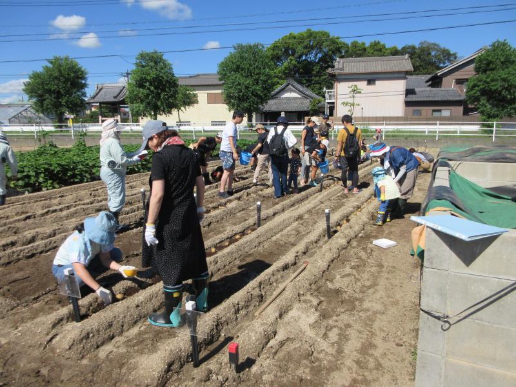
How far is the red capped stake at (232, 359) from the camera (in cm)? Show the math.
Edge pixels: (234, 341), (234, 372)
Physical size ≈ 20.7 cm
Apparent size = 372 - 341 = 31 px
Focal length ≈ 360 px
Depth = focal length × physical size / apparent size = 360 × 20.7 / 31 = 240.4 cm
